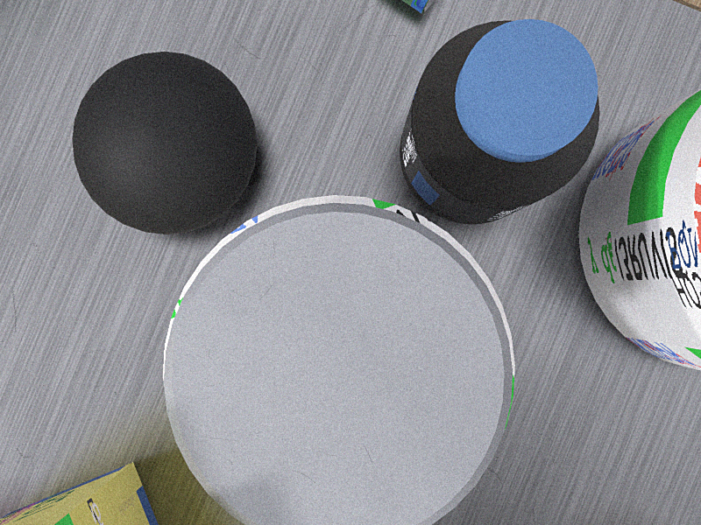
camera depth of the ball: 30.6 centimetres
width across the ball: 5.2 centimetres
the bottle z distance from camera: 24.5 centimetres
